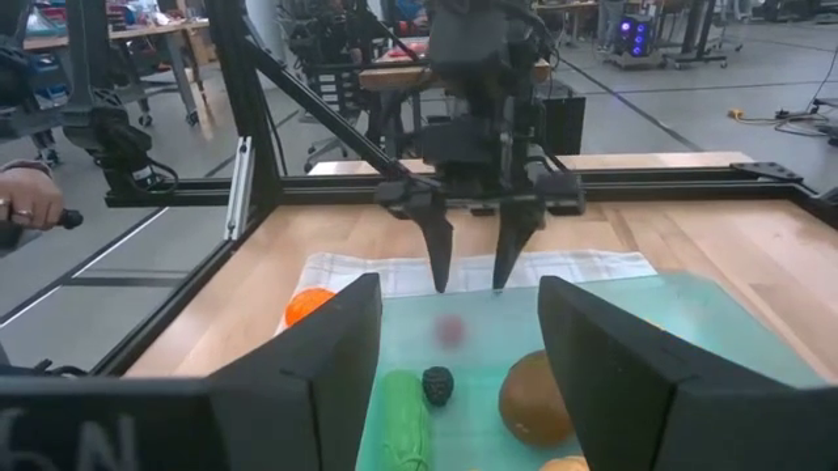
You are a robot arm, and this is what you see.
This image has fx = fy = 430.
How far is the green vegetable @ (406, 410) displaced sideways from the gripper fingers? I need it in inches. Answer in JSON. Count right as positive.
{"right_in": -0.7}
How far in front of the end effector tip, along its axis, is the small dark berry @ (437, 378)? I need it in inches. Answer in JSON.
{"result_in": 6.0}
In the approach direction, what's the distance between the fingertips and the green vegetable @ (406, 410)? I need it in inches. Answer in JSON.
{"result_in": 4.8}
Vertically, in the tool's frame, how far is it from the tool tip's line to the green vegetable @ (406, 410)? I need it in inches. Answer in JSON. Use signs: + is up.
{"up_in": -5.9}
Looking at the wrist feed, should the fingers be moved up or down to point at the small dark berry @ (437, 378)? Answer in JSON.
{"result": "down"}
